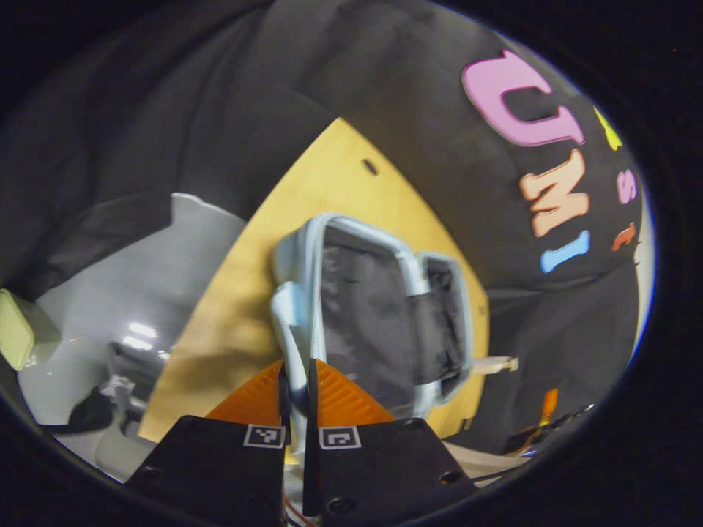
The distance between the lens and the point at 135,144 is 30.7 centimetres.
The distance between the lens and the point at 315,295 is 17.2 centimetres.
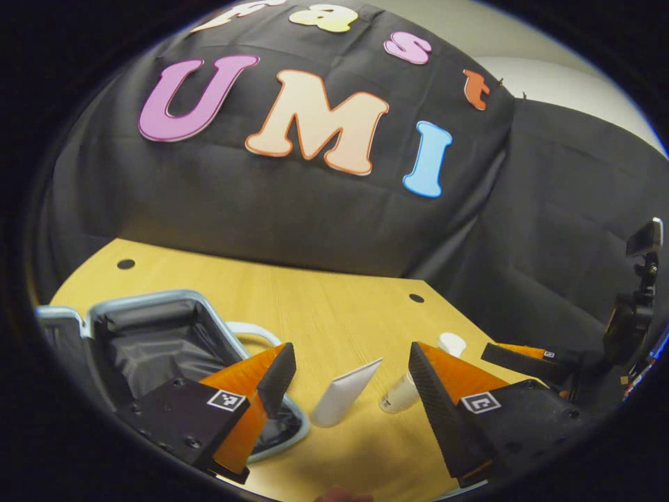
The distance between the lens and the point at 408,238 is 71.9 centimetres.
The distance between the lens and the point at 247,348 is 30.8 centimetres.
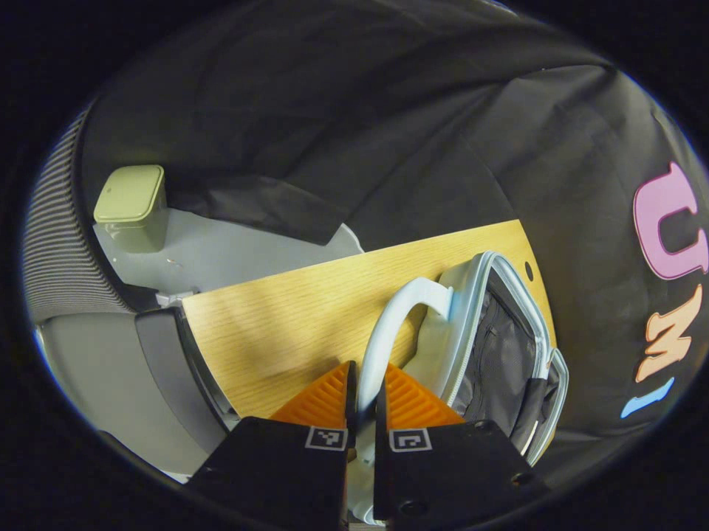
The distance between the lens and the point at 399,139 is 57.8 centimetres.
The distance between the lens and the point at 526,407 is 18.8 centimetres.
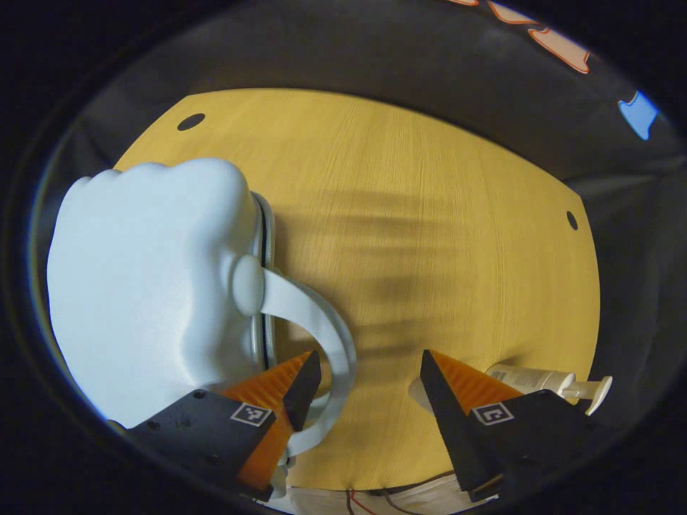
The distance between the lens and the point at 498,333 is 23.3 centimetres.
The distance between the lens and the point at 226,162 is 10.2 centimetres.
